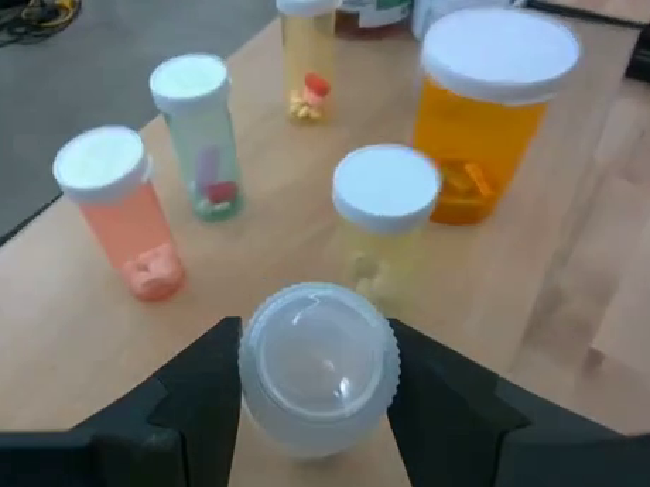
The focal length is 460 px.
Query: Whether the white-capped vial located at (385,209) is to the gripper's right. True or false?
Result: true
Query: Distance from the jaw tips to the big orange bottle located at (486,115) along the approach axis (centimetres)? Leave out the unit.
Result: 5.8
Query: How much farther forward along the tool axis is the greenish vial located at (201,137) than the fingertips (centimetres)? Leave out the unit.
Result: 7.3
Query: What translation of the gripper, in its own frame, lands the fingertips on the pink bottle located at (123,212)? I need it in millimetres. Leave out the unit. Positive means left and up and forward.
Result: [55, 20, 40]
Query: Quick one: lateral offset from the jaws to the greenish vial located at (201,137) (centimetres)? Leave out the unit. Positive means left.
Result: 3.5
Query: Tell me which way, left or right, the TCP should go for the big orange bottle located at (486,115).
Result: right
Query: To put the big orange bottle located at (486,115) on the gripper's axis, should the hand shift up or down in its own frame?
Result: up
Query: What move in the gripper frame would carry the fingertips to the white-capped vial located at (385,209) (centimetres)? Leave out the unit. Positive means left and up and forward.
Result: [-1.9, 2.7, 1.6]
